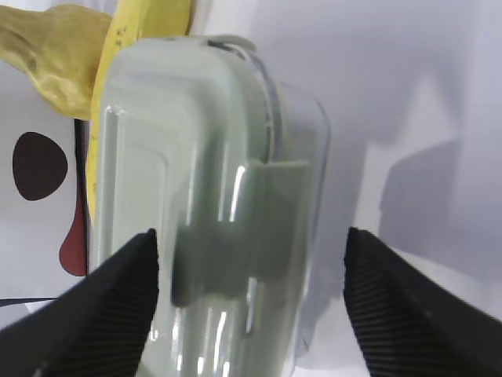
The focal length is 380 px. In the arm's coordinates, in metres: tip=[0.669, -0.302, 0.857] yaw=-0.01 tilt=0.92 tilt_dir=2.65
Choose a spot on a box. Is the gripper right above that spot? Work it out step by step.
Box: at (212, 197)
Going straight down, the gripper lands at: (249, 255)
Error right in the picture: about 0.000 m
Error up in the picture: about 0.020 m
Picture right, in the arm's axes = (cos(yaw), sin(yaw)) = (cos(-0.01), sin(-0.01)) = (1.000, -0.010)
Picture up, in the arm's axes = (-sin(yaw), cos(yaw)) = (0.010, 1.000)
Move = error right * picture right + error up * picture up = 0.000 * (1.000, -0.010) + 0.020 * (0.010, 1.000) = (0.000, 0.020) m
Target = tip + move = (0.669, -0.302) + (0.000, 0.020) = (0.669, -0.282) m
Length of the move = sqrt(0.000^2 + 0.020^2) = 0.02000 m
Lined up (within 0.02 m)? 0.02000 >= 0.02, so no
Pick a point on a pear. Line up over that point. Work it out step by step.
Pear: at (47, 59)
Going straight down, the gripper lands at: (249, 255)
Error right in the picture: about -0.169 m
Error up in the picture: about 0.089 m
Picture right, in the arm's axes = (cos(yaw), sin(yaw)) = (cos(-0.01), sin(-0.01)) = (1.000, -0.010)
Picture up, in the arm's axes = (-sin(yaw), cos(yaw)) = (0.010, 1.000)
Move = error right * picture right + error up * picture up = -0.169 * (1.000, -0.010) + 0.089 * (0.010, 1.000) = (-0.168, 0.091) m
Target = tip + move = (0.669, -0.302) + (-0.168, 0.091) = (0.501, -0.211) m
Length of the move = sqrt((-0.168)^2 + 0.091^2) = 0.191 m
Already lined up (within 0.02 m)? 0.191 >= 0.02, so no
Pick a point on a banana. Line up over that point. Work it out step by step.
Banana: at (150, 23)
Going straight down, the gripper lands at: (249, 255)
Error right in the picture: about -0.096 m
Error up in the picture: about 0.099 m
Picture right, in the arm's axes = (cos(yaw), sin(yaw)) = (cos(-0.01), sin(-0.01)) = (1.000, -0.010)
Picture up, in the arm's axes = (-sin(yaw), cos(yaw)) = (0.010, 1.000)
Move = error right * picture right + error up * picture up = -0.096 * (1.000, -0.010) + 0.099 * (0.010, 1.000) = (-0.095, 0.100) m
Target = tip + move = (0.669, -0.302) + (-0.095, 0.100) = (0.574, -0.202) m
Length of the move = sqrt((-0.095)^2 + 0.100^2) = 0.138 m
Already lined up (within 0.02 m)? 0.138 >= 0.02, so no
